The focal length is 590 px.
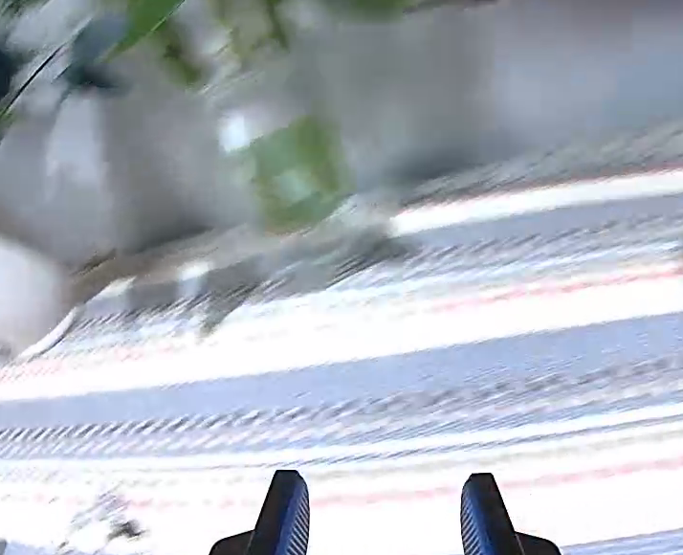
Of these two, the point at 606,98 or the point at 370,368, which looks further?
the point at 606,98

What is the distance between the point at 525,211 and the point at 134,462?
0.987 feet

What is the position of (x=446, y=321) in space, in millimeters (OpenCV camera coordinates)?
(59, 24, 328)

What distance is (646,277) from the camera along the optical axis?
30.0 centimetres

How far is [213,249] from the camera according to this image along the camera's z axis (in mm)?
504

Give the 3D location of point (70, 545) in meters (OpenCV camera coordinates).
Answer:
(-0.154, 0.144, 0.277)

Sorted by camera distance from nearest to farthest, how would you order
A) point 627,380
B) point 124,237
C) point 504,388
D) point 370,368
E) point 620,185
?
point 627,380 → point 504,388 → point 370,368 → point 620,185 → point 124,237

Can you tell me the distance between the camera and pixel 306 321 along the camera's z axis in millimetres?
372

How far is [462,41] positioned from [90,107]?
0.332 m

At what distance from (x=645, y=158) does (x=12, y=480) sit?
50.9 centimetres

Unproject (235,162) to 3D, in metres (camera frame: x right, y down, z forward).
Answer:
(-0.068, -0.074, 0.370)

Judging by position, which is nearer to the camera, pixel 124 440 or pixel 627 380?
pixel 627 380

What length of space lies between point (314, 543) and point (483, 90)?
34.7 centimetres

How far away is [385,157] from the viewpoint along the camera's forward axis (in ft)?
1.567

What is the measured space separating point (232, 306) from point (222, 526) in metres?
0.185

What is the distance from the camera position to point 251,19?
322 mm

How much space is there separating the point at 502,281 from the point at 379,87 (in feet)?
0.642

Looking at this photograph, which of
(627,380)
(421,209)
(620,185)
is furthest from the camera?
(421,209)

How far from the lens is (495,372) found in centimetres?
28.3

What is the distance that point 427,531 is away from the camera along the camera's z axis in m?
0.223

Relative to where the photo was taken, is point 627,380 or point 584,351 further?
point 584,351

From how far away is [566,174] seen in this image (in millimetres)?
414

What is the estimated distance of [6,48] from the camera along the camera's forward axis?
0.374 m
